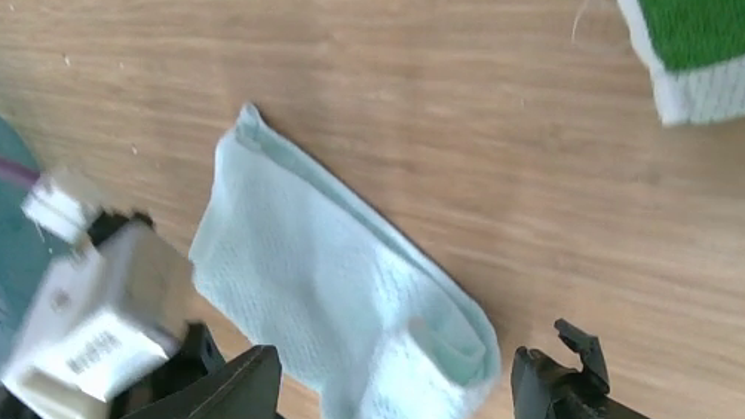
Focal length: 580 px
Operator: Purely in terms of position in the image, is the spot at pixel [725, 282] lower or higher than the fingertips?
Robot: Higher
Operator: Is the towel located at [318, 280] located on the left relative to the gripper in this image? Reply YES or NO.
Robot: YES
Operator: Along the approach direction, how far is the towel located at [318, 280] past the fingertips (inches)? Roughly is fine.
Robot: Around 5 in
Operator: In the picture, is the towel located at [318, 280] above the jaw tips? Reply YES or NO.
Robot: YES
